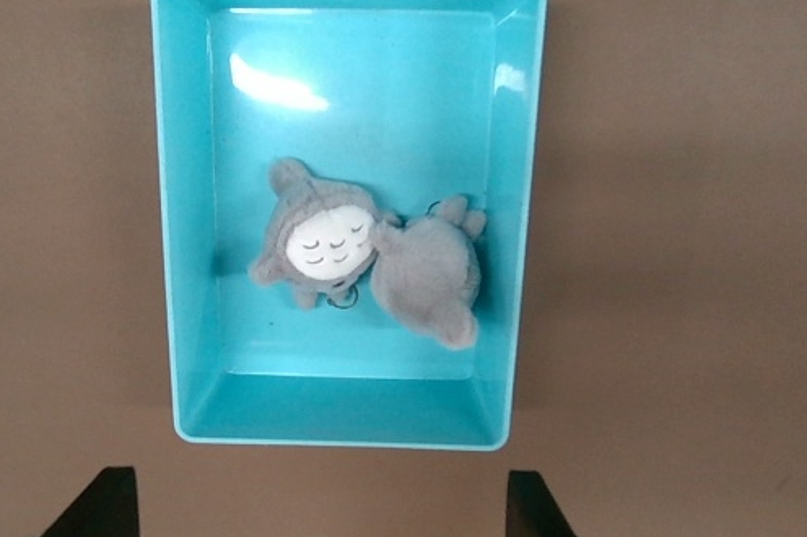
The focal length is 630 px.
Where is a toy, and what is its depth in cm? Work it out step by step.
Location: (363, 262)
Endpoints: (266, 226), (375, 249)
Size in pixels = sqrt((375 - 266)^2 + (249 - 226)^2) = 111 px
Physical size ≈ 8.1 cm
Depth = focal length * physical size / size in pixels = 630 * 8.1 / 111 = 46.0 cm
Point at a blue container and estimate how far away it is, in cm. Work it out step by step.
Location: (171, 199)
Endpoints: (161, 205), (527, 211)
Size in pixels = sqrt((527 - 161)^2 + (211 - 205)^2) = 366 px
Physical size ≈ 24.2 cm
Depth = focal length * physical size / size in pixels = 630 * 24.2 / 366 = 41.7 cm
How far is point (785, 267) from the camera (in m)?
0.521
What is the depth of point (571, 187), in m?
0.508
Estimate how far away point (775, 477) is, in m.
0.568
